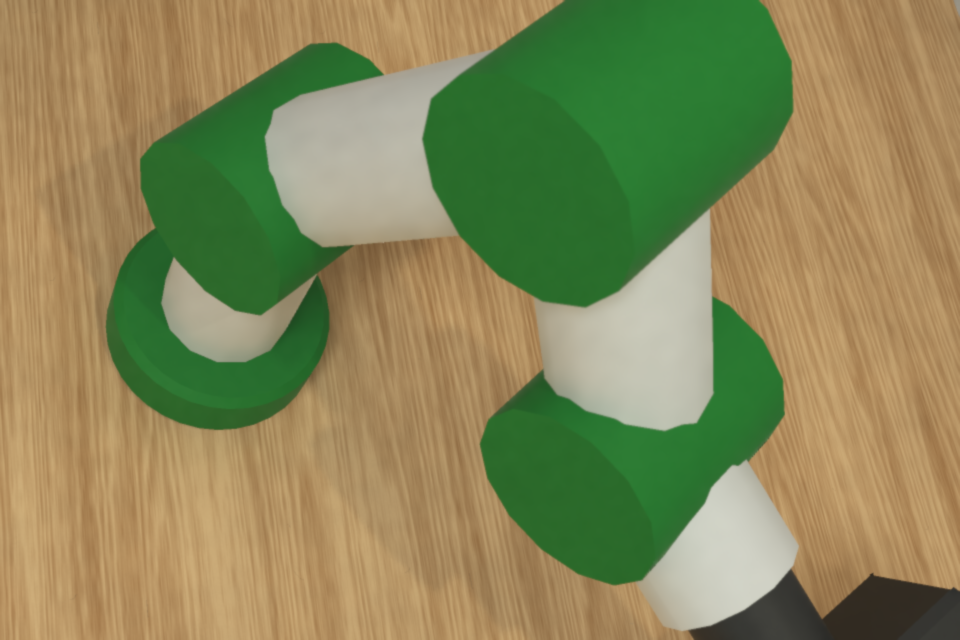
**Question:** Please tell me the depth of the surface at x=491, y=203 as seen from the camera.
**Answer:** 434 mm

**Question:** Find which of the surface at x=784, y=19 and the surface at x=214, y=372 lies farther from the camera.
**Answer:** the surface at x=784, y=19

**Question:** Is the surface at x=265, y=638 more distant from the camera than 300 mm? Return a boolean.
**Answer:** true

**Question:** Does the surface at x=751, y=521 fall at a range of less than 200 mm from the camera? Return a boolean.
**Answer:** false

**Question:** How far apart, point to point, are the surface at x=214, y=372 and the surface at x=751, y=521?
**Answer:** 268 mm

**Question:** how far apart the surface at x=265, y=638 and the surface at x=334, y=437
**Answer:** 106 mm

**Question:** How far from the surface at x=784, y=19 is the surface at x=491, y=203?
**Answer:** 585 mm

